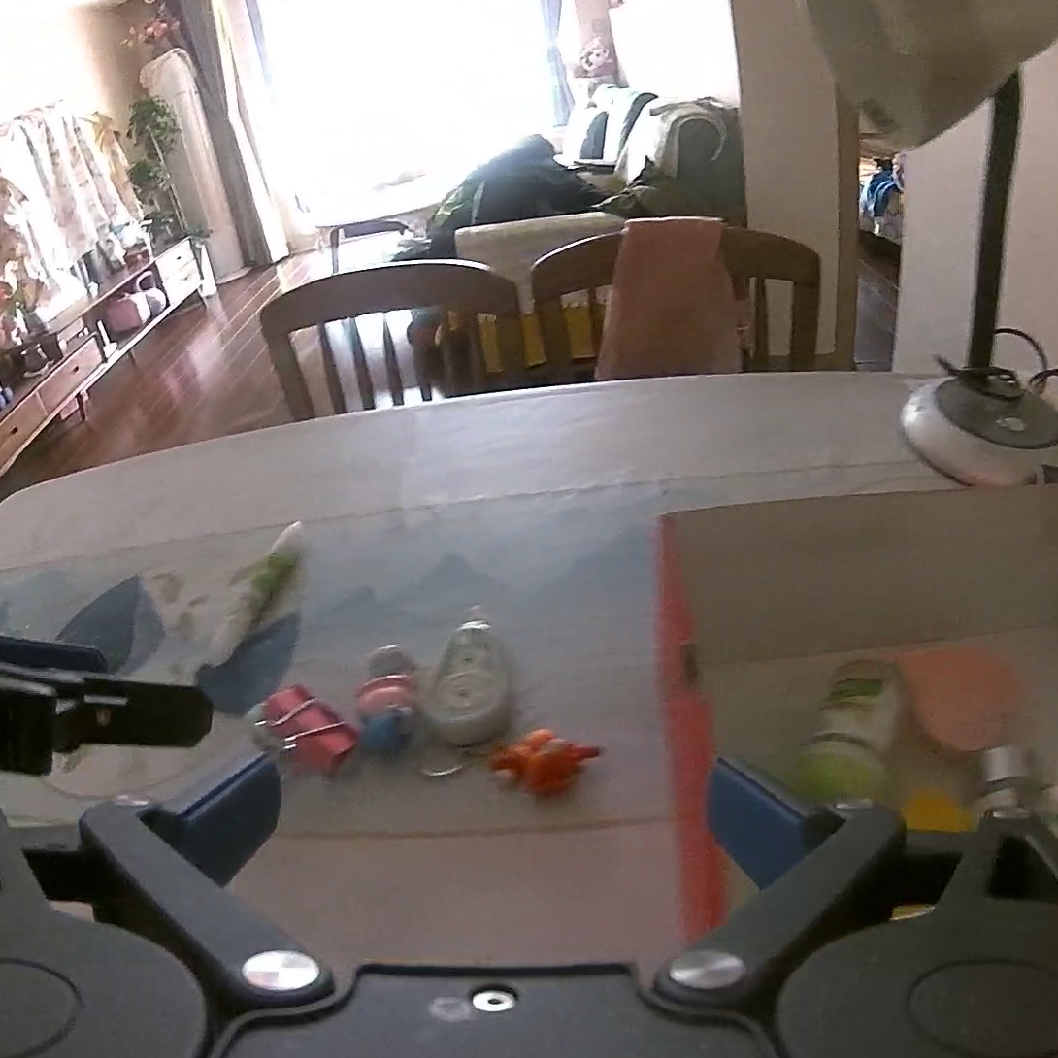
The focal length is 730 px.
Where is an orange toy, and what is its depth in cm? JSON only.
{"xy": [542, 762], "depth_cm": 35.4}
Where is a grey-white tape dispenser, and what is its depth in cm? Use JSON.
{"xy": [474, 689], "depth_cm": 39.5}
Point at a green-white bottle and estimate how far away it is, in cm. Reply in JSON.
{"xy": [852, 718], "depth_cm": 30.2}
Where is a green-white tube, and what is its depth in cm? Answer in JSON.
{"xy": [260, 592], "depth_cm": 50.0}
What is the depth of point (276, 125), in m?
3.95
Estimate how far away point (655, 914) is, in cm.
29.8
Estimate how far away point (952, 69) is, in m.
0.25
